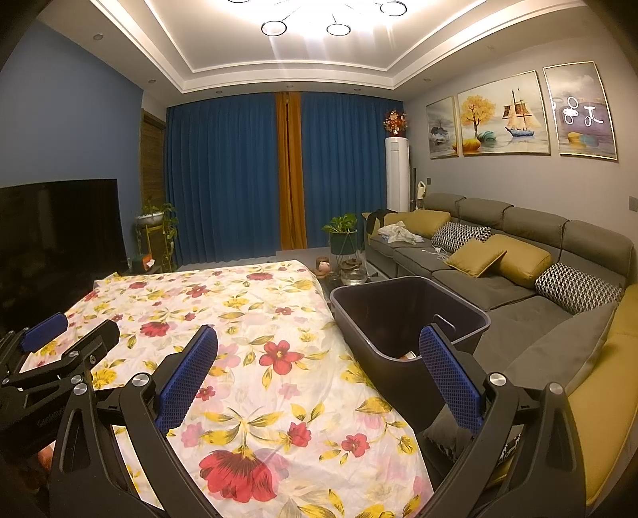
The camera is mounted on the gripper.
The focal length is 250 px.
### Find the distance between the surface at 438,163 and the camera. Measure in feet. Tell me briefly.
9.3 feet, roughly.

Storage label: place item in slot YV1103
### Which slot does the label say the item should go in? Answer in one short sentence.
The item should go in slot YV1103.

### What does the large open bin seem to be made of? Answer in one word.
Plastic

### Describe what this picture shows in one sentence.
Black gripper jaws with blue pads reach over a flower-patterned cloth in a living room with a grey sofa, a dark bin and blue curtains.

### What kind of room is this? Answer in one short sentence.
It looks like a living room in a home.

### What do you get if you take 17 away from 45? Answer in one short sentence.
Taking 17 away from 45 leaves 28.

